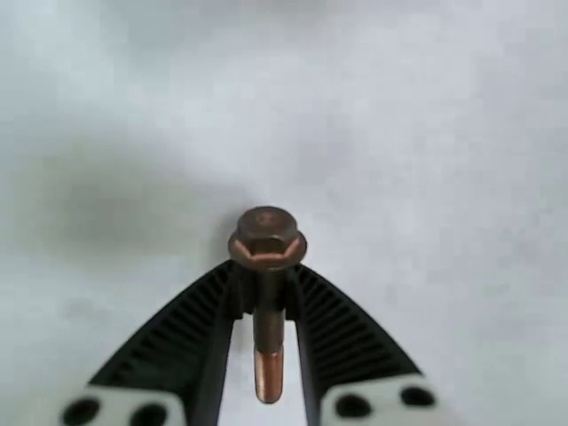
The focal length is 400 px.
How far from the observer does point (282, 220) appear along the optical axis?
4.51 inches

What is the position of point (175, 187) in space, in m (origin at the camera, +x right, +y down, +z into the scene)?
(-0.034, -0.008, 0.125)

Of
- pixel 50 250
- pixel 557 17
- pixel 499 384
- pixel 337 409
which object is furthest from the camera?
pixel 499 384

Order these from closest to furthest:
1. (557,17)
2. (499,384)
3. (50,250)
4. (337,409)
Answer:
(337,409) → (557,17) → (50,250) → (499,384)

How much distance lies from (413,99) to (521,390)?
146mm

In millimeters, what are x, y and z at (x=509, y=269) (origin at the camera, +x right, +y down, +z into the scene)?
(81, 21, 145)

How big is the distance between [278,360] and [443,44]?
111mm

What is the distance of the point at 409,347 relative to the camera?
0.533 feet

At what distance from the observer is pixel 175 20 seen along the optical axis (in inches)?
4.02

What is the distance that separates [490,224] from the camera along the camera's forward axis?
13.5 centimetres

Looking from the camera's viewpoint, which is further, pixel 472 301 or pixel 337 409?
pixel 472 301

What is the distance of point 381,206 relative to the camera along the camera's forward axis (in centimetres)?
13.1

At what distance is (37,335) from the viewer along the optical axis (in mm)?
154

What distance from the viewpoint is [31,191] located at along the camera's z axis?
4.89 inches

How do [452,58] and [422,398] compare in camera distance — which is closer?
[422,398]

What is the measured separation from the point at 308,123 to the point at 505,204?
7.1 centimetres

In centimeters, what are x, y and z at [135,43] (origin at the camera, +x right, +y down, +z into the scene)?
(-3.9, -4.4, 10.4)

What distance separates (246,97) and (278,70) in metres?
0.011

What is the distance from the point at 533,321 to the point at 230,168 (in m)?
0.133

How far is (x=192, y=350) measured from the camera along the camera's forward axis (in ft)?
0.299

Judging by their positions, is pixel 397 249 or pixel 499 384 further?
pixel 499 384

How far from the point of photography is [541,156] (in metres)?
0.124

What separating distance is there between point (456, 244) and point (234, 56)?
95mm
